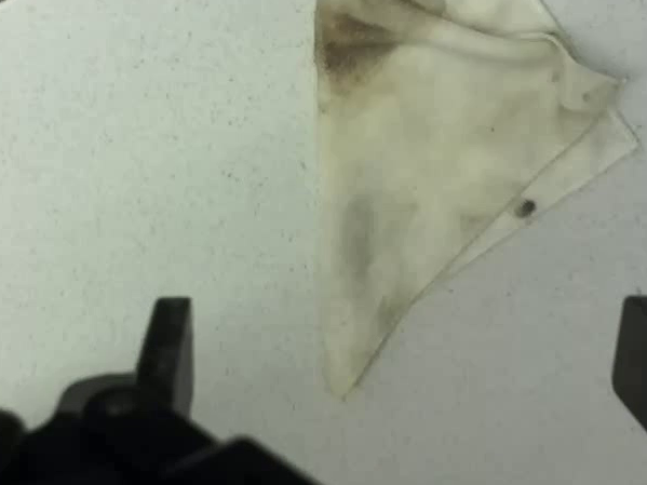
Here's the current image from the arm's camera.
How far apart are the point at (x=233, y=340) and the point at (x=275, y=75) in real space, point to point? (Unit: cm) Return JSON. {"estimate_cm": 20.9}
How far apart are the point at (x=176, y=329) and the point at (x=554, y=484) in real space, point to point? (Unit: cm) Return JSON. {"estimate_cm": 59.8}
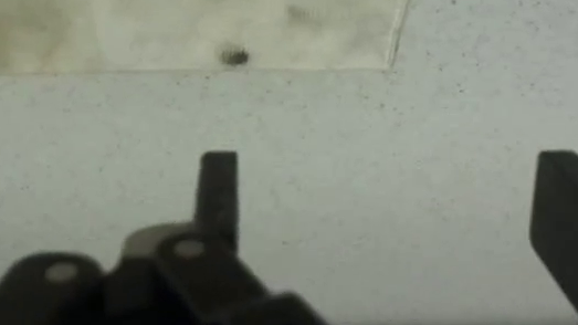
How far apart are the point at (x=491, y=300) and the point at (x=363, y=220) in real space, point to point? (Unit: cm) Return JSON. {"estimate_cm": 14.1}
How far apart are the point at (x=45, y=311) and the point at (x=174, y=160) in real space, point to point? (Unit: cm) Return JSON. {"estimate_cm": 37.4}
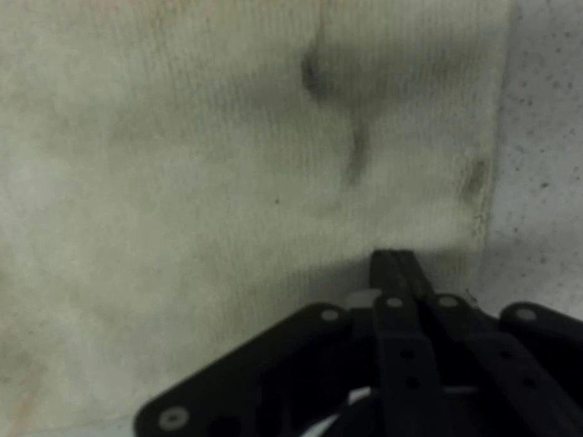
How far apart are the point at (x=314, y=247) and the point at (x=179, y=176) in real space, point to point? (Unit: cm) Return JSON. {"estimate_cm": 5.1}
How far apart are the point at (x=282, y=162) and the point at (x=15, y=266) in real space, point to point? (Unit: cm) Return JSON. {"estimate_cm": 9.3}
